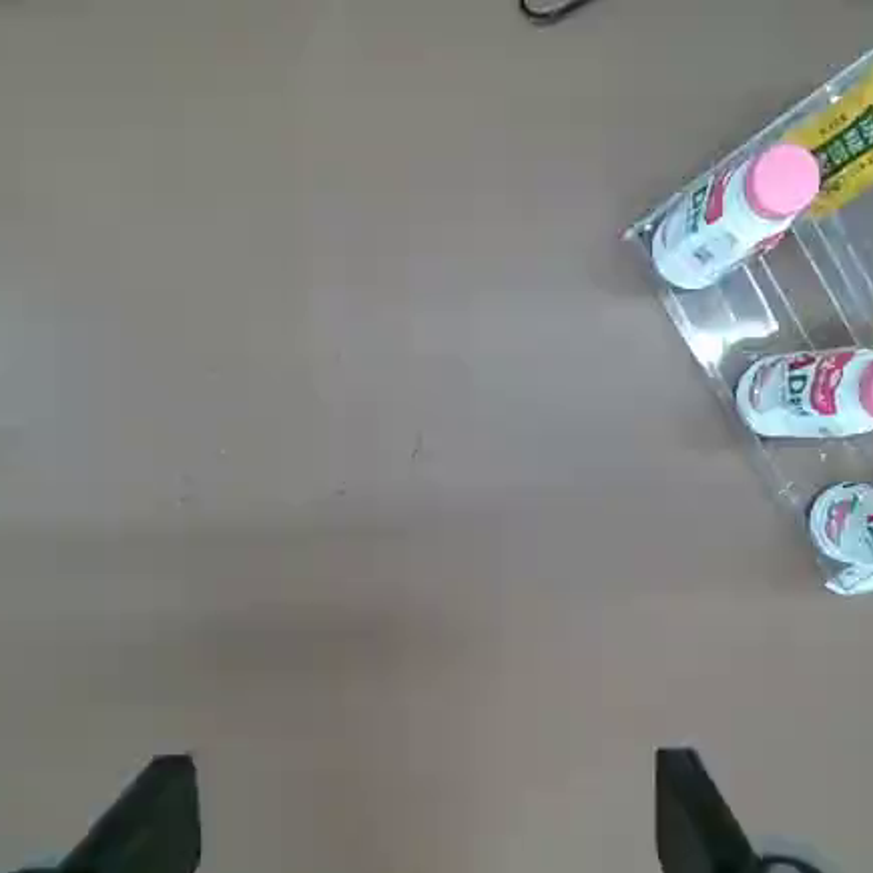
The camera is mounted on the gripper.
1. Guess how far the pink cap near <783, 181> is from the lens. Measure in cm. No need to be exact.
The pink cap near <783, 181> sits about 44cm away.
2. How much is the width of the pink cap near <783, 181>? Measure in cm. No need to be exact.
Probably around 4cm.
